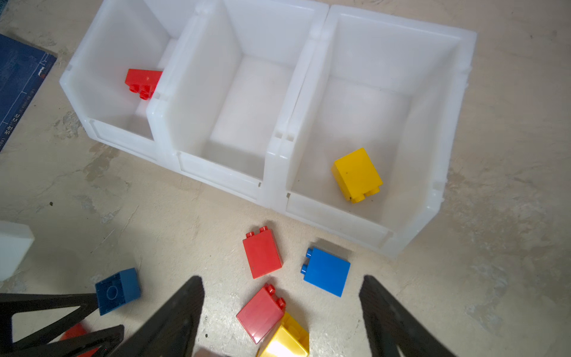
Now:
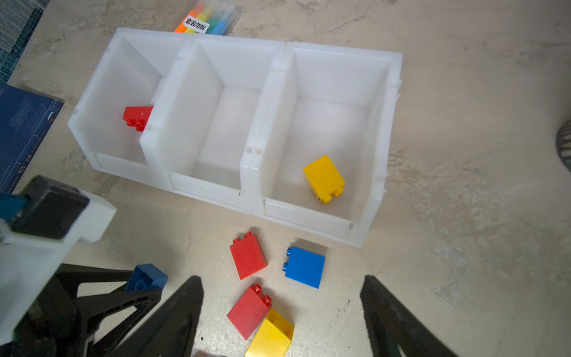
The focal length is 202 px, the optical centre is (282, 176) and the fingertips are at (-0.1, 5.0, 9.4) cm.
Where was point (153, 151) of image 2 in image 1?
[161, 124]
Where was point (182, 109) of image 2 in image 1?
[197, 77]
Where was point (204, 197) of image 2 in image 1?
[217, 183]
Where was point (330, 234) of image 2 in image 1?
[359, 239]
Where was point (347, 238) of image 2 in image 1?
[381, 246]
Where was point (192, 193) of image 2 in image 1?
[203, 177]
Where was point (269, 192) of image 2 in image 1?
[291, 184]
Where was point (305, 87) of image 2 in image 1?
[341, 64]
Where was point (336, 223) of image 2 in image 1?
[370, 228]
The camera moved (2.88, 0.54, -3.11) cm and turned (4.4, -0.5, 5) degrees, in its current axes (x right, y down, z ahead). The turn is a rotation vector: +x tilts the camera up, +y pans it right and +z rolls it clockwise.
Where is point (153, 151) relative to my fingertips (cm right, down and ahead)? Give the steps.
Match in image 1: (161, 124)
Lens distortion: small
Corrected for the turn = (161, 124) rotated by (-4.4, 0.5, -5) degrees = (162, 151)
Shift in x = 162 - 153 = 9 px, too small to triangulate
Depth by eye ≈ 22.1 cm
Right of the camera ≈ -14.1 cm
Down from the camera ≈ -2.5 cm
Offset = (right, down, depth) - fingertips = (-14.1, -2.5, 22.1) - (-0.1, 5.0, 9.4) = (-14.0, -7.5, 12.7) cm
Would closing now pinch that exact spot? no
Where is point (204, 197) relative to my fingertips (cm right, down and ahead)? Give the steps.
Match in image 1: (217, 183)
Lens distortion: small
Corrected for the turn = (217, 183) rotated by (-4.4, 0.5, -5) degrees = (220, 204)
Shift in x = 220 - 204 = 16 px
Pixels from centre = 220 - 282 = -62 px
Depth = (focal length * move right - pixels from centre * move ahead) / shift = (202 * 2.88 - (-62) * (-3.11)) / 16 = (581.76 - 192.82) / 16 = 388.94 / 16 = 24.3 cm
Right of the camera = (x - centre x) * depth / focal length = (204 - 282) * 24.3 / 202 = -9.4 cm
Down from the camera = (y - centre y) * depth / focal length = (197 - 176) * 24.3 / 202 = 2.5 cm
Offset = (right, down, depth) - fingertips = (-9.4, 2.5, 24.3) - (-0.1, 5.0, 9.4) = (-9.3, -2.5, 14.9) cm
Would closing now pinch that exact spot? no
